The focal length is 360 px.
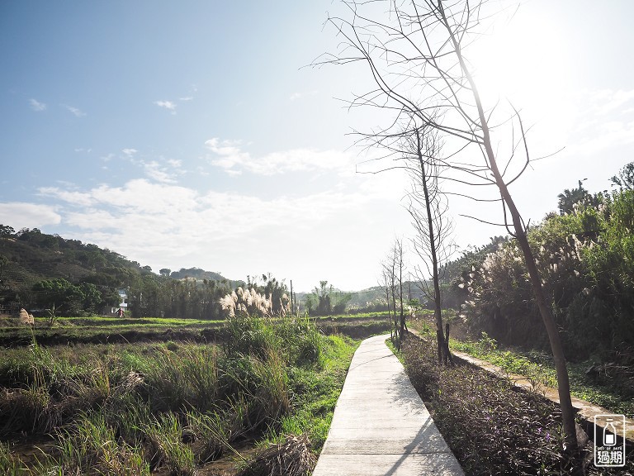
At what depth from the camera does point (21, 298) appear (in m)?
43.3

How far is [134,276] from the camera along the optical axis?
67500mm

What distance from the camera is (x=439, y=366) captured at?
667 cm

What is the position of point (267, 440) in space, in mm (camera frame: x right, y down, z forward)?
(-649, 2677, 4703)

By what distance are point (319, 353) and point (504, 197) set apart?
8.60m

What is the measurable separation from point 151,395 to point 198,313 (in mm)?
39659

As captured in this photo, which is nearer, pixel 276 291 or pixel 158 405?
pixel 158 405

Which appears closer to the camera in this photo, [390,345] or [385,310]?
[390,345]

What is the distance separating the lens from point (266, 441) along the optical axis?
496 cm

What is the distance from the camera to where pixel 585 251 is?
710cm

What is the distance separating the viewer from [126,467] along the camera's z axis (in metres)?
4.14

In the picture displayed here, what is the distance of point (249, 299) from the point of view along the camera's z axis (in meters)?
11.0

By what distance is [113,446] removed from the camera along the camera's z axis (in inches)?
197

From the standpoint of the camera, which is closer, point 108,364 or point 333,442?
point 333,442

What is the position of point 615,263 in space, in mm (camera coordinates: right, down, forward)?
(5141, 434, 6133)

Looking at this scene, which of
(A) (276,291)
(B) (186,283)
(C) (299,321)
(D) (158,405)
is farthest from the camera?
(B) (186,283)

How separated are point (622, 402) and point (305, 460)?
3611mm

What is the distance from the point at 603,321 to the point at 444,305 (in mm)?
38273

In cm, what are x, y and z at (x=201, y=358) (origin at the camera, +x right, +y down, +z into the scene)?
(-240, 251, 743)

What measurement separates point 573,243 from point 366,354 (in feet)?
24.8

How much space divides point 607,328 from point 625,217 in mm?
2657

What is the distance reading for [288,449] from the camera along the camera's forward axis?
13.1 ft

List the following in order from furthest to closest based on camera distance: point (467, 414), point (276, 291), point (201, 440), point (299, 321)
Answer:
point (276, 291) → point (299, 321) → point (201, 440) → point (467, 414)
